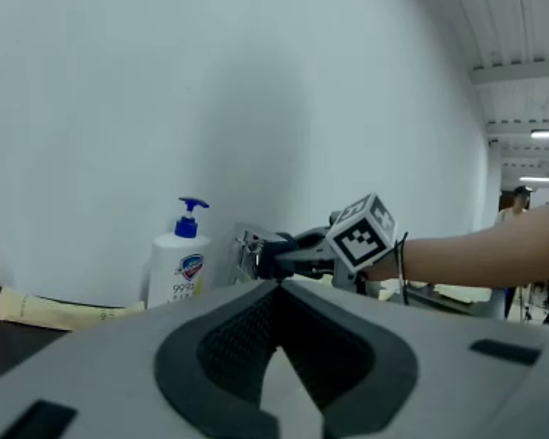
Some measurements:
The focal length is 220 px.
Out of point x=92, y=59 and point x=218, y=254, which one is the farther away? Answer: point x=218, y=254
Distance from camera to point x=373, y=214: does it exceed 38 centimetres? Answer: Nope
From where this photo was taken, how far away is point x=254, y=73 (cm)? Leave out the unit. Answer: 36.2
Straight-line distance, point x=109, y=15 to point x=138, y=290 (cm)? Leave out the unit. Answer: 46.2
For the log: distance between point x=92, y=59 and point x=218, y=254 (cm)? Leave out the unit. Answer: 39.6
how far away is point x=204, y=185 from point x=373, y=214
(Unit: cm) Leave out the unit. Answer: 27.2
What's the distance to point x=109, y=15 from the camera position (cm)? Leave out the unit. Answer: 19.5
